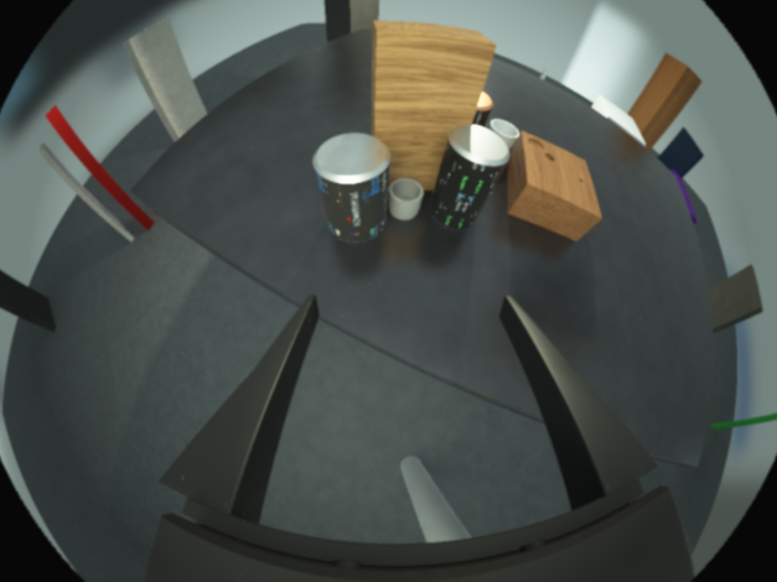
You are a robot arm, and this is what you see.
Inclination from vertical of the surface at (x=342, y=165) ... 90°
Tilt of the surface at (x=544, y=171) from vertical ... 90°
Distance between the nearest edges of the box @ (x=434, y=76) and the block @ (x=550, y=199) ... 9.1 cm
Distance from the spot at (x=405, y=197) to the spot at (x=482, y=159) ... 13.5 cm
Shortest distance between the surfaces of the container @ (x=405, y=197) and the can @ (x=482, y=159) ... 1.3 cm
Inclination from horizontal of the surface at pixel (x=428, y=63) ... 90°
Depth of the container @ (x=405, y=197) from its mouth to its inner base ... 2.8 cm
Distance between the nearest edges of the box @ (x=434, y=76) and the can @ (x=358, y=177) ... 1.4 cm
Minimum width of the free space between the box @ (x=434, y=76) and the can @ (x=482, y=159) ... 0.5 cm
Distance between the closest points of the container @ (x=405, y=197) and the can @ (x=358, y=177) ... 0.6 cm
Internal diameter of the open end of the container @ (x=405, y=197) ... 3.4 cm
